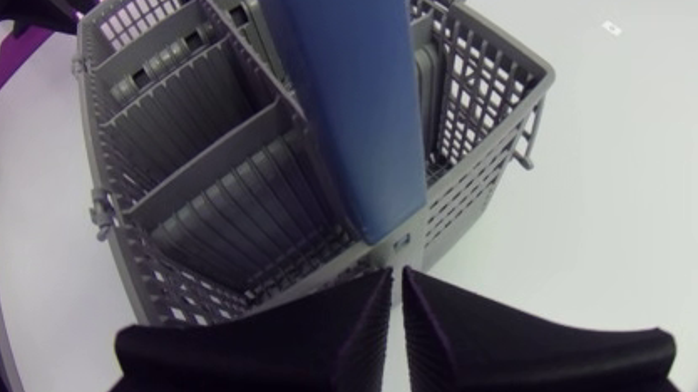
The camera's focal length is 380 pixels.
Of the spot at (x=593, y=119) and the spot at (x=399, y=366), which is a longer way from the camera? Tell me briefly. My answer is the spot at (x=593, y=119).
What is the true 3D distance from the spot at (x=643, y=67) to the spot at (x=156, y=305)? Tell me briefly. Estimated: 14.5 in.
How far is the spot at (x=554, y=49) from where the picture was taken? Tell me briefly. 10.3 in, roughly.
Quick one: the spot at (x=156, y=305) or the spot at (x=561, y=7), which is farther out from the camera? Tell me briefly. That would be the spot at (x=561, y=7).
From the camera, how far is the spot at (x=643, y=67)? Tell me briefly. About 9.5 in from the camera.
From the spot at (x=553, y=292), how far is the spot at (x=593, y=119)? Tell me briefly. I'd say 5.2 in.
